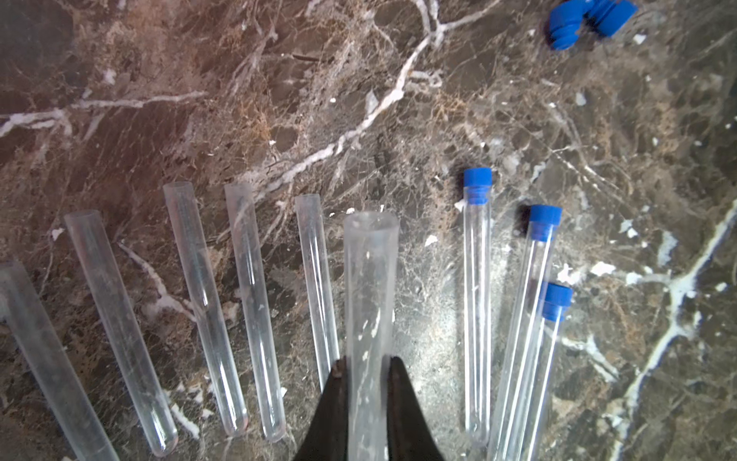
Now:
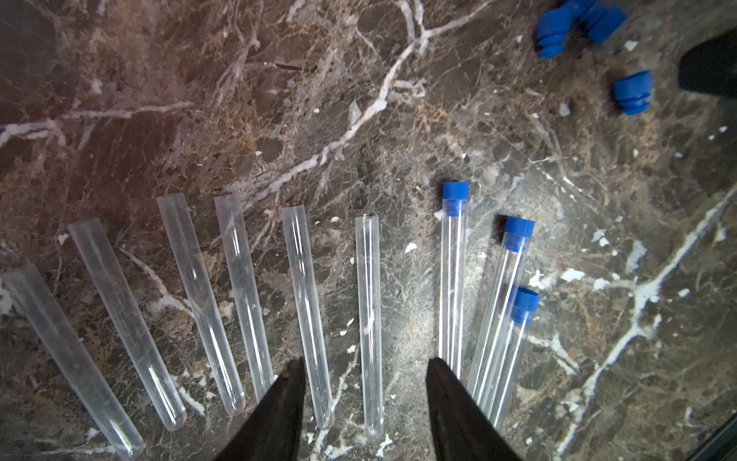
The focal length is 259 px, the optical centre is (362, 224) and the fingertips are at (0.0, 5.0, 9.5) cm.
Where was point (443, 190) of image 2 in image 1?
[464, 178]
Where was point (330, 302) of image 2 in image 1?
[345, 301]
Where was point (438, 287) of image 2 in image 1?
[461, 284]
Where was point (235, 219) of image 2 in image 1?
[245, 210]
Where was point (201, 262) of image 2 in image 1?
[206, 258]
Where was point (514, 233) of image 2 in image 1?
[541, 221]
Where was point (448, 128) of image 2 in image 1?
[465, 117]
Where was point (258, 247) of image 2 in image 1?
[268, 241]
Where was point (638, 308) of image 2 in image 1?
[675, 304]
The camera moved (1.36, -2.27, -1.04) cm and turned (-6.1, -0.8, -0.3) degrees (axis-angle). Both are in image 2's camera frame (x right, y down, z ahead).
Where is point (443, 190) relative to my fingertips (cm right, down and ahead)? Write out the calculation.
Same point in image 1: (464, 178)
Lens distortion: small
Corrected for the turn = (464, 178) rotated by (6.1, 0.8, 0.3) degrees = (471, 149)
Shift in y = 149 − 190 = -41 px
Pixels from centre = 149 − 224 = -75 px
Depth = (focal length × move down − pixels from centre × move ahead) / shift = (259 × (-2.27) − (-75) × (-1.04)) / (-41) = (-587.93 − 78) / (-41) = -665.93 / (-41) = 16.2 cm
Right of the camera = (x − centre x) × depth / focal length = (443 − 362) × 16.2 / 259 = 5.1 cm
Down from the camera = (y − centre y) × depth / focal length = (190 − 224) × 16.2 / 259 = -2.1 cm
From the fingertips = (right, down, depth) − fingertips = (5.1, -2.1, 16.2) − (0.0, 5.0, 9.5) = (5.1, -7.1, 6.7) cm
Between the fingers? no
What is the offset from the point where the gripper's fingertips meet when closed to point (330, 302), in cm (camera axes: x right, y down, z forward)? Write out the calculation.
Same point in image 1: (345, 301)
Lens distortion: small
Corrected for the turn = (345, 301) rotated by (6.1, 0.8, 0.3) degrees = (349, 272)
Shift in y = 272 − 302 = -30 px
Pixels from centre = 272 − 224 = 48 px
Depth = (focal length × move down − pixels from centre × move ahead) / shift = (259 × (-2.27) − 48 × (-1.04)) / (-30) = (-587.93 − (-49.92)) / (-30) = -538.01 / (-30) = 17.9 cm
Right of the camera ≈ -2.2 cm
Down from the camera ≈ 5.0 cm
From the fingertips = (right, down, depth) − fingertips = (-2.2, 5.0, 17.9) − (0.0, 5.0, 9.5) = (-2.2, 0.0, 8.4) cm
Between the fingers? no
